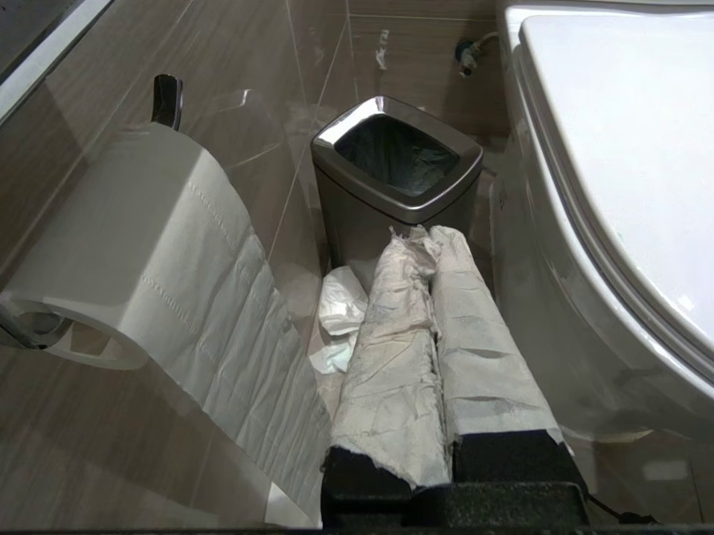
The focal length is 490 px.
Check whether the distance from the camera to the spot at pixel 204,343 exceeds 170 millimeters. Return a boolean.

true

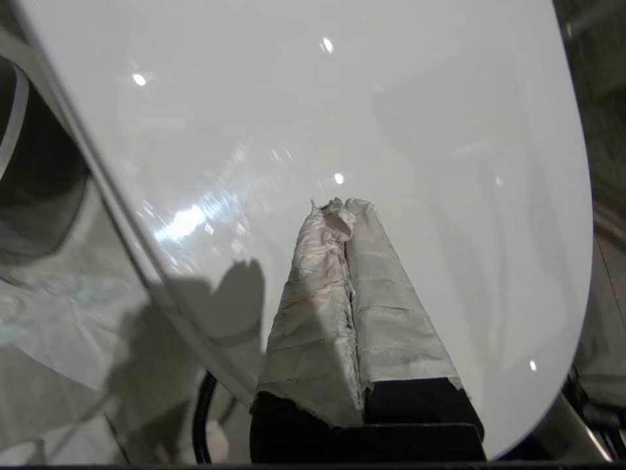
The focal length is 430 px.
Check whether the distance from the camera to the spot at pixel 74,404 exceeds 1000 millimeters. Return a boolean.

false

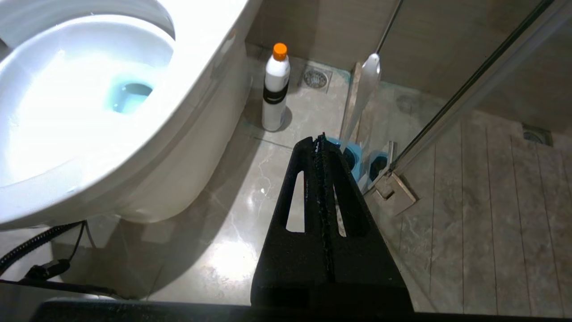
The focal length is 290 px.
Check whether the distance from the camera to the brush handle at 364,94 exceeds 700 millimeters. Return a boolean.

false

